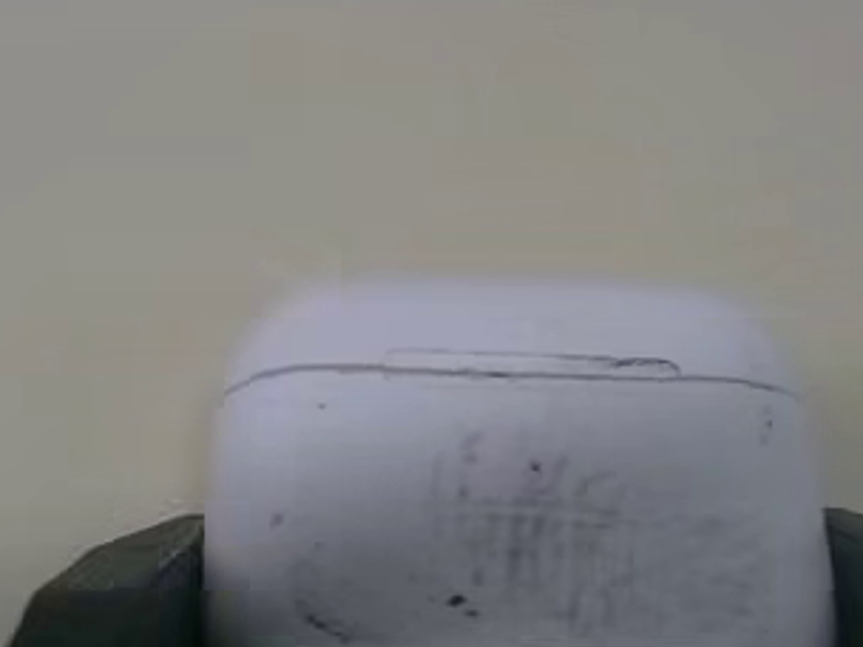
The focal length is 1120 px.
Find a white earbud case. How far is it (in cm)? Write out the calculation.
Location: (512, 523)
Endpoints: (205, 533), (824, 533)
Apparent size = 824 − 205 = 619 px
Physical size ≈ 5.0 cm
Depth = focal length × physical size / apparent size = 1120 × 5.0 / 619 = 9.0 cm
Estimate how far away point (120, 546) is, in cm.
9.1
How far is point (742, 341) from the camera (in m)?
0.094
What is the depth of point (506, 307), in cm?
9.4
